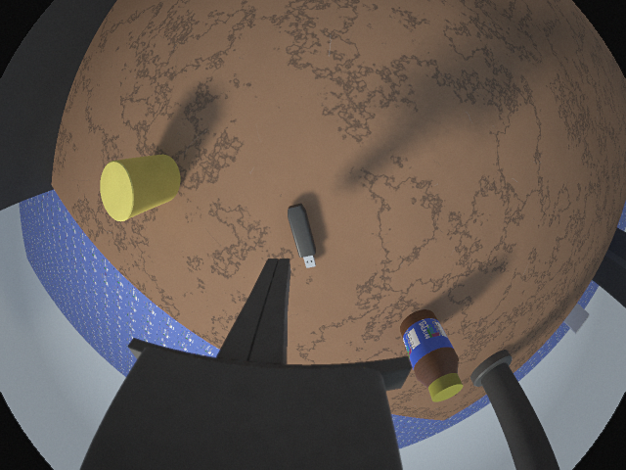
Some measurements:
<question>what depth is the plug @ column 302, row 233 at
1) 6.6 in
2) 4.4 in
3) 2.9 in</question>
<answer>1</answer>
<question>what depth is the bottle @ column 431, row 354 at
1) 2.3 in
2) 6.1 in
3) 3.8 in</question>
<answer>2</answer>
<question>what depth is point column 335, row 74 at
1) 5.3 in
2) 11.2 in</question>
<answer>1</answer>
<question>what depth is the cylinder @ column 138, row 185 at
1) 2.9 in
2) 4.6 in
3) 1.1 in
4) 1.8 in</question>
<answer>2</answer>
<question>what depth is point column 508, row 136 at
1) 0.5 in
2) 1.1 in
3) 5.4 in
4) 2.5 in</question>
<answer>3</answer>
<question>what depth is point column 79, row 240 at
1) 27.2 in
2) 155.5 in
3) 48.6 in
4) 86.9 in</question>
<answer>3</answer>
